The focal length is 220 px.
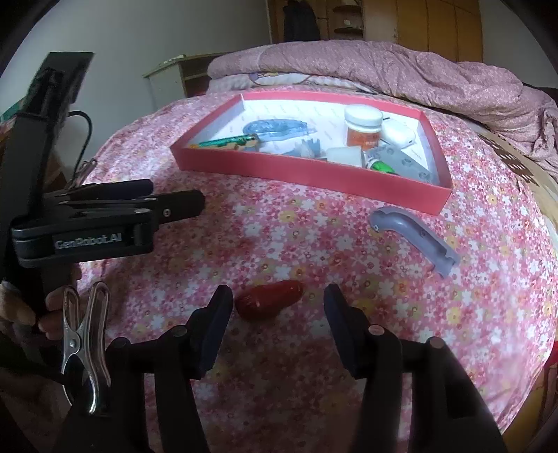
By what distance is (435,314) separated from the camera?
10.7cm

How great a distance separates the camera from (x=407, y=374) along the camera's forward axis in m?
0.090

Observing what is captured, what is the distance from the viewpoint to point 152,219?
8.5cm

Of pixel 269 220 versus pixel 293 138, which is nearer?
pixel 269 220

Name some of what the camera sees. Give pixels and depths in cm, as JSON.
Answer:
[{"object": "red shallow box", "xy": [314, 173], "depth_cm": 16.9}, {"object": "white jar", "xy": [363, 125], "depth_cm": 18.2}, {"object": "grey curved handle", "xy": [415, 239], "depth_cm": 13.9}]

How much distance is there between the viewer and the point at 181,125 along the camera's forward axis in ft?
1.093

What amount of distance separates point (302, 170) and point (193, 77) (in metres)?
1.586

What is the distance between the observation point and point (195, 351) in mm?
66

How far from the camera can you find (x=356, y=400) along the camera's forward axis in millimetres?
87

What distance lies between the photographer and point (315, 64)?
59.2 cm

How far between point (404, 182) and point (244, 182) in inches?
5.59

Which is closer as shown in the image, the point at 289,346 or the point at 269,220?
the point at 289,346

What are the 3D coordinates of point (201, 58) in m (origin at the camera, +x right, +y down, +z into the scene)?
(-0.577, -1.309, 1.111)

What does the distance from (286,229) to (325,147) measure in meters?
0.115

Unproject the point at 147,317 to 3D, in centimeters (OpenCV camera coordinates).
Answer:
(-9.8, 6.1, 12.9)

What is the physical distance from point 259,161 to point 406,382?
200mm

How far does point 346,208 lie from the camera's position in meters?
0.168

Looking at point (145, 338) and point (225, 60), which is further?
point (225, 60)
